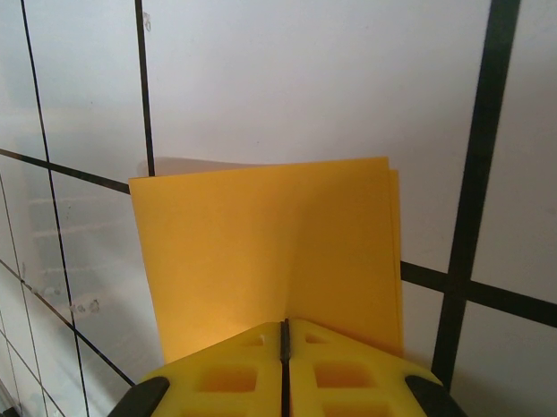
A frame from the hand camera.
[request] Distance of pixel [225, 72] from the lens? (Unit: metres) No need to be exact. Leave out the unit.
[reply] 0.09
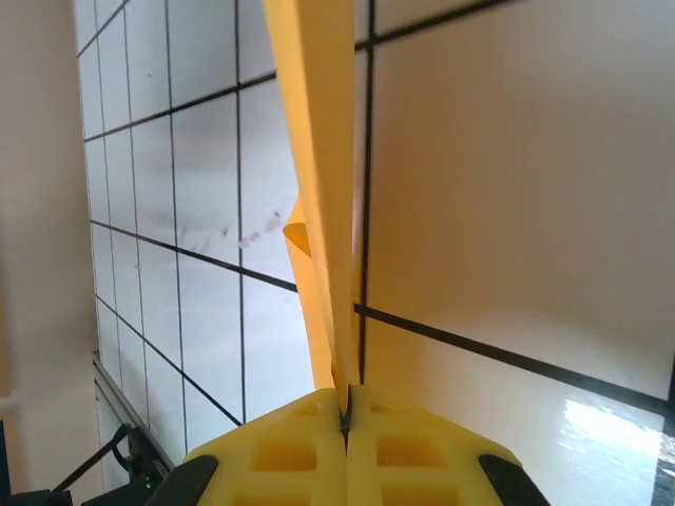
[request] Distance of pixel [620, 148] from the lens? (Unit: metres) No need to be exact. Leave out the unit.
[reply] 0.10
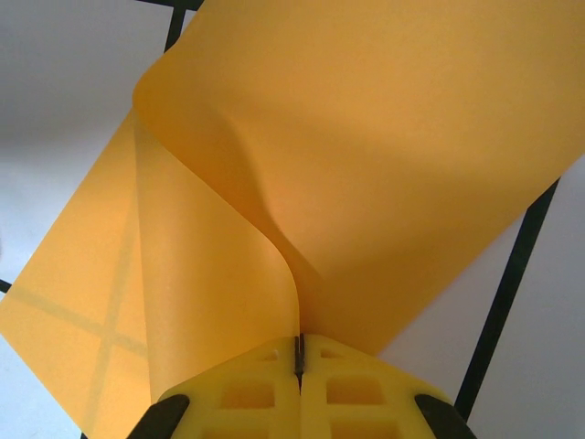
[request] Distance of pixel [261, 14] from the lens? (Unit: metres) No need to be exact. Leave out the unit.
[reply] 0.09
